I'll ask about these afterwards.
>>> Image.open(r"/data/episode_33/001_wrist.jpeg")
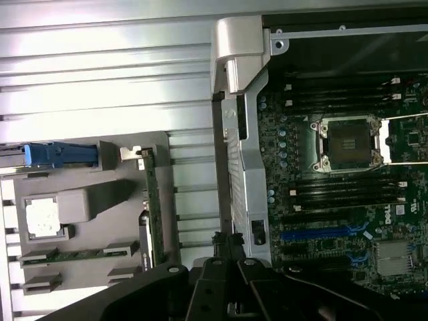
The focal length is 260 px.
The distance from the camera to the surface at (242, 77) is 20.6 centimeters.
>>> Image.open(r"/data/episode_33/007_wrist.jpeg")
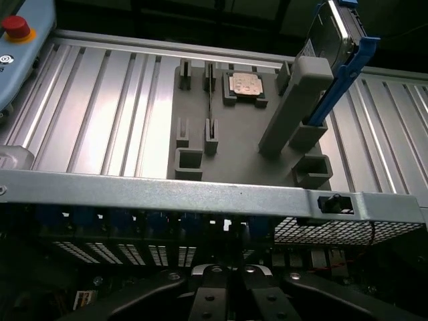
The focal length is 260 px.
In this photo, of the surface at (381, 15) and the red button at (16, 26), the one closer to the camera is the red button at (16, 26).
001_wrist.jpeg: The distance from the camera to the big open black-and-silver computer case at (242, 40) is 20.2 centimeters.
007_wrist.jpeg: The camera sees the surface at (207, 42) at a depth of 149.3 centimeters.
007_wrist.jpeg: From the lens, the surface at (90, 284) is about 24.0 centimeters away.
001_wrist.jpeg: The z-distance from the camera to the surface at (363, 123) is 35.6 centimeters.
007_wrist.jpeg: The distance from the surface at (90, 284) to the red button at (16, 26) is 36.6 centimeters.
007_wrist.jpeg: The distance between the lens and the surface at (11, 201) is 12.2 centimeters.
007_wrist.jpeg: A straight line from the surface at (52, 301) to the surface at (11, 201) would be 9.2 centimeters long.
